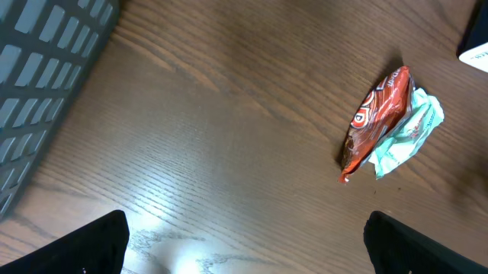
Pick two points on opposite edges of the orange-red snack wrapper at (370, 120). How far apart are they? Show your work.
True size ≈ 4.7 cm
Edges: (358, 109), (385, 135)
Apparent size = sqrt((385 - 358)^2 + (135 - 109)^2) = 37 px
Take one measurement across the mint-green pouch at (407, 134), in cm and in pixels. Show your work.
True size ≈ 12.5 cm
Edges: (377, 178), (434, 97)
Apparent size = sqrt((434 - 377)^2 + (178 - 97)^2) = 99 px
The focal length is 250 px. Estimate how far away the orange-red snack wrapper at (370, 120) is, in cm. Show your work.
Distance from the camera = focal length * true size / apparent size = 250 * 4.7 / 37 = 31.8 cm
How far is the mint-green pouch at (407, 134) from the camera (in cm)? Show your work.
Distance from the camera = focal length * true size / apparent size = 250 * 12.5 / 99 = 31.6 cm
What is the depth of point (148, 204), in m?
0.31
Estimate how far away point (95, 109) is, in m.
0.30
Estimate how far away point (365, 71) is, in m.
0.33
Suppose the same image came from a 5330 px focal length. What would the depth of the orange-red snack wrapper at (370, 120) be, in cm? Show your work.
Distance from the camera = focal length * true size / apparent size = 5330 * 4.7 / 37 = 677.1 cm
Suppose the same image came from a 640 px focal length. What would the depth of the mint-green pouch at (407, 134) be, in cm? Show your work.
Distance from the camera = focal length * true size / apparent size = 640 * 12.5 / 99 = 80.8 cm
